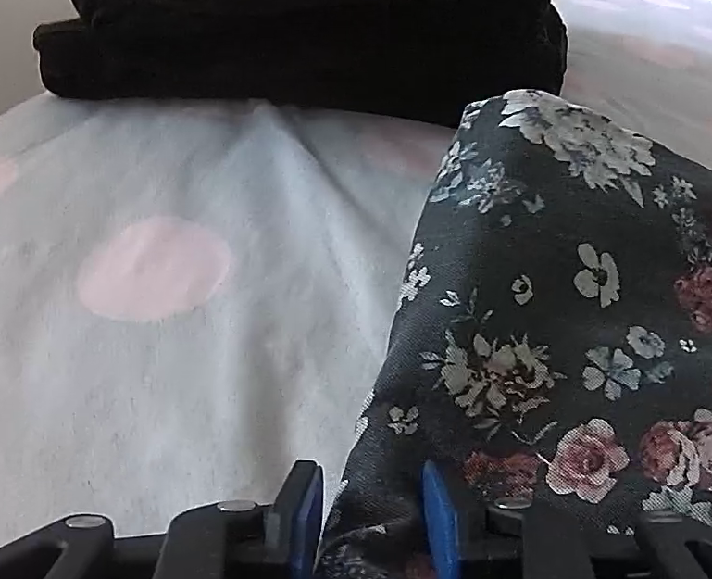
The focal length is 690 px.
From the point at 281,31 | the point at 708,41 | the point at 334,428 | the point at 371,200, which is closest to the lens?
the point at 334,428

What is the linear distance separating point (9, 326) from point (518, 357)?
185 mm

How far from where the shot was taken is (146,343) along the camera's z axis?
23.3 cm

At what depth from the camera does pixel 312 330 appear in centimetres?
24.2

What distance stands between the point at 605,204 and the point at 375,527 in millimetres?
133

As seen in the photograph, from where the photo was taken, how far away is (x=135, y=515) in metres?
0.176

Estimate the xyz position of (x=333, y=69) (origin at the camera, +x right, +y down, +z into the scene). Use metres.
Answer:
(-0.013, -0.127, 0.384)

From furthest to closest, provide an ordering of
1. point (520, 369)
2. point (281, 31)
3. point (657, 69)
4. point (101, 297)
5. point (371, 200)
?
point (657, 69) > point (281, 31) > point (371, 200) > point (101, 297) > point (520, 369)

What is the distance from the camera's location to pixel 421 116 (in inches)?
15.45

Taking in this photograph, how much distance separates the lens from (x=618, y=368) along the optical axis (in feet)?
0.606

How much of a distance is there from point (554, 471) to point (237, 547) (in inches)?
3.66

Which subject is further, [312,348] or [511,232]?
[312,348]

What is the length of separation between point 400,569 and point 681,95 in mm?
478

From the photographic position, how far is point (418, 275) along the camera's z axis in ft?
0.639

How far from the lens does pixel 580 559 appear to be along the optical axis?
0.081 m

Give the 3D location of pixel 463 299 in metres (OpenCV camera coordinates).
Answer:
(0.029, 0.003, 0.185)

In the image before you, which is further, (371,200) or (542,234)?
(371,200)

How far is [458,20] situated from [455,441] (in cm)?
26.8

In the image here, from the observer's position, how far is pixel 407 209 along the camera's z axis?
0.314m

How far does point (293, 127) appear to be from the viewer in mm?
379

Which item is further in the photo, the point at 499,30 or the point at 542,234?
the point at 499,30

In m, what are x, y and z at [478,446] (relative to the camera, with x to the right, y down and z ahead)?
(0.029, 0.037, 0.160)

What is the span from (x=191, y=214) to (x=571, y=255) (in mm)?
176
